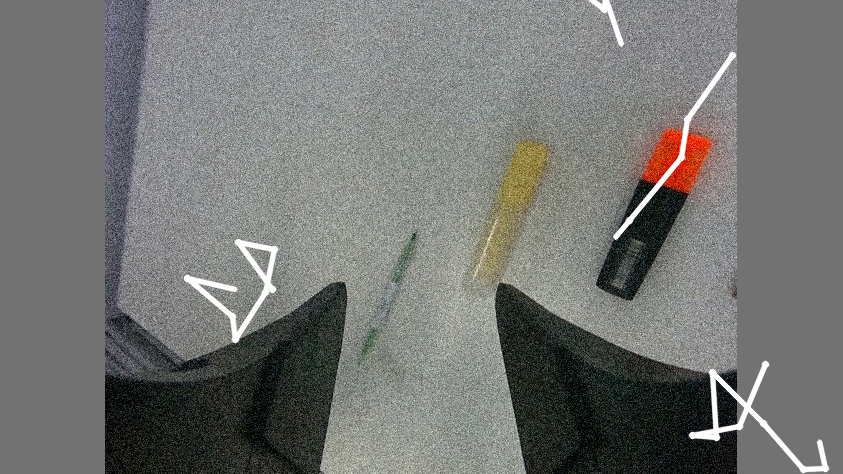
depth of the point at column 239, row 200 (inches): 17.0
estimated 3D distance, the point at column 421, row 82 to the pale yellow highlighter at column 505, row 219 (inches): 5.3
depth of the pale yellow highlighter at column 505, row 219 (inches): 11.0
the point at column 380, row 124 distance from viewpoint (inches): 13.2
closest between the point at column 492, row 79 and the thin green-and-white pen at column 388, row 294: point at column 492, row 79
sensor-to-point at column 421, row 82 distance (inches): 12.4
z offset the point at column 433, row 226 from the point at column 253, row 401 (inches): 9.7
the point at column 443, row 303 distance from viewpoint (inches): 12.4
